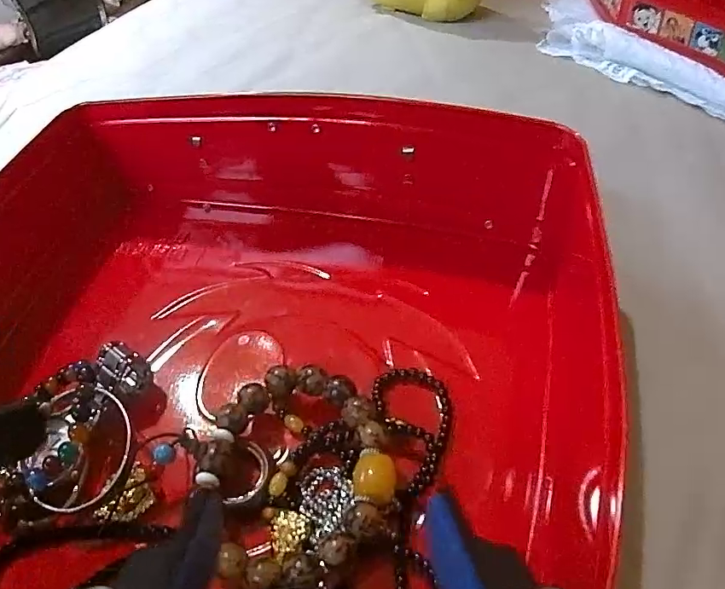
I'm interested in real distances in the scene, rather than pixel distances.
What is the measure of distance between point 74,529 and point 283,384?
0.093 meters

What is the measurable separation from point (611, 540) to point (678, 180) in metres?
0.284

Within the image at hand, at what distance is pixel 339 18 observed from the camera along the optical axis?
47.6 centimetres

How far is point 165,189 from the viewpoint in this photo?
0.856 feet

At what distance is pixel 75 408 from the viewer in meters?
0.170

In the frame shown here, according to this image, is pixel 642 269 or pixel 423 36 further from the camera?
pixel 423 36

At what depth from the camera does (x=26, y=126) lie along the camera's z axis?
0.374 meters

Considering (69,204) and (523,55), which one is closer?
(69,204)

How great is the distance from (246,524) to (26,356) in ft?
0.447

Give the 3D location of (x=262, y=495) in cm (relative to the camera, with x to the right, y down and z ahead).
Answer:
(-3.2, 6.3, 15.5)

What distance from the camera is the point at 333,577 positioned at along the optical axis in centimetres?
13.1

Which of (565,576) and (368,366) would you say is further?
(368,366)

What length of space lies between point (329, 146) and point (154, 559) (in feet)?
0.614

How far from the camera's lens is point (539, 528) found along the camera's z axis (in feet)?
0.491

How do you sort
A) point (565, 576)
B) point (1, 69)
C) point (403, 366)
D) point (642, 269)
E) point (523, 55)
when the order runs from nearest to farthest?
1. point (565, 576)
2. point (403, 366)
3. point (642, 269)
4. point (523, 55)
5. point (1, 69)

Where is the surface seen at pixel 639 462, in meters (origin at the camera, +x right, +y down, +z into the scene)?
(0.103, 0.058, 0.166)

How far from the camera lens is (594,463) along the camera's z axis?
11.4 centimetres

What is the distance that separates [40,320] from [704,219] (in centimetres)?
36.4

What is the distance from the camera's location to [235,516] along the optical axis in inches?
5.99

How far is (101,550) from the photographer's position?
14.8cm

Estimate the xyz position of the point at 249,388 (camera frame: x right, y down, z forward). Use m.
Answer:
(-0.039, 0.032, 0.175)

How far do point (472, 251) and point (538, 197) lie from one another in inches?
1.60

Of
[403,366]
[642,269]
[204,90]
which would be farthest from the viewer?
[204,90]
